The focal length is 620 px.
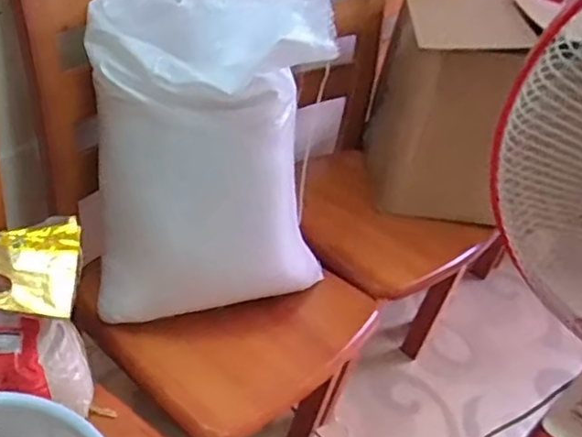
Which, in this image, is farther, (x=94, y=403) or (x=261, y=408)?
(x=261, y=408)

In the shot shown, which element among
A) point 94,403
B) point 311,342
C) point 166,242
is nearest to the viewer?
point 94,403

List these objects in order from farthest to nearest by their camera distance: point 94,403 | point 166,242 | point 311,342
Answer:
1. point 311,342
2. point 166,242
3. point 94,403

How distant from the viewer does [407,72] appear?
3.940 ft

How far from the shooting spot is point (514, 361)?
5.410 ft

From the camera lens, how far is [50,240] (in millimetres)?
745

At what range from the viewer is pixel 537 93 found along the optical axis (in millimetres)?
740

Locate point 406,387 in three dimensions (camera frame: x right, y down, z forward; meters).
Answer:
(0.248, 0.385, 1.479)

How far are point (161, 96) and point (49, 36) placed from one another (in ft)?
0.58

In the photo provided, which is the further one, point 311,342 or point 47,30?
point 311,342

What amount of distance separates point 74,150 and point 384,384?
90.2cm

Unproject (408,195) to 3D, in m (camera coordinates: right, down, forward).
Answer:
(0.218, -0.041, 1.327)

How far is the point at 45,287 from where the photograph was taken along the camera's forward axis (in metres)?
0.70

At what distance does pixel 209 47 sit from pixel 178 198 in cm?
19.9

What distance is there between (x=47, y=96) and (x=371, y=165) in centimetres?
73.3

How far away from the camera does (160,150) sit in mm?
812

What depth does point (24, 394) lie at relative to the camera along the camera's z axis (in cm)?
65.4

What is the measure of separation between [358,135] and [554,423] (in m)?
0.82

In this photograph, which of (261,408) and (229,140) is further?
(261,408)

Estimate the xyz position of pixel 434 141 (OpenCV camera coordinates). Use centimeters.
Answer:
(24.0, -13.3, 121.5)

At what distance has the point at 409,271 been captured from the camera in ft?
3.89

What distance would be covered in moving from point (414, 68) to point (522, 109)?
1.480ft

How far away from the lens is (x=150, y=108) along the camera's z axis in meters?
0.79
